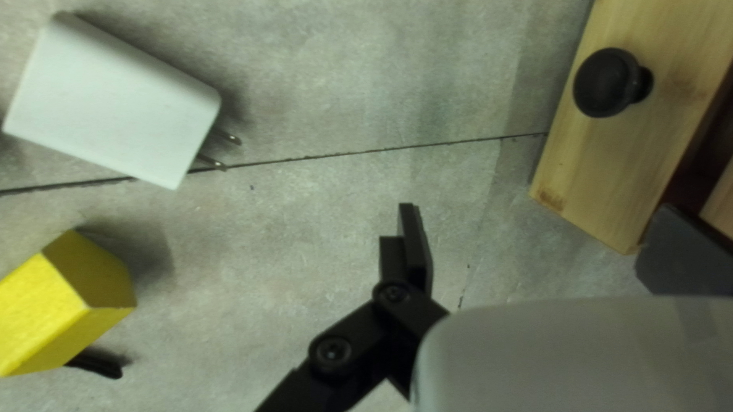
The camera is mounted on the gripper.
more remote of the spot at pixel (108, 31) and the spot at pixel (323, 178) ... the spot at pixel (323, 178)
sensor-to-yellow block seen at (46, 305) distance ... 14.2 centimetres
the spot at pixel (498, 272) depth (from camera) ... 30.4 centimetres
the yellow block seen at (46, 305) → the pulled-out drawer seen at (588, 164) length ... 25.0 centimetres
the white charger seen at (114, 99)–the spot at pixel (420, 45) distance ... 12.8 centimetres
viewer distance to the pulled-out drawer seen at (588, 164) ... 21.9 centimetres
